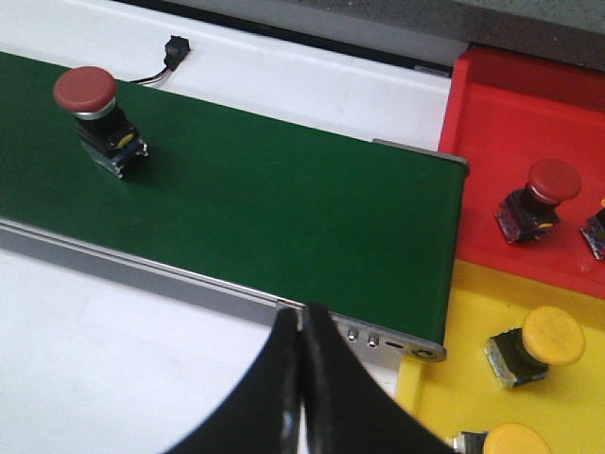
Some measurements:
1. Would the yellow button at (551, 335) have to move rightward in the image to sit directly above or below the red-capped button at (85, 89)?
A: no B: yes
A
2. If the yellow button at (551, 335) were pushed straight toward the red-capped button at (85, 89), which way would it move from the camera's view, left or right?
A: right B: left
B
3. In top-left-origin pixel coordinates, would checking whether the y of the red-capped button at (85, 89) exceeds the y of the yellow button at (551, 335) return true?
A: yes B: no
B
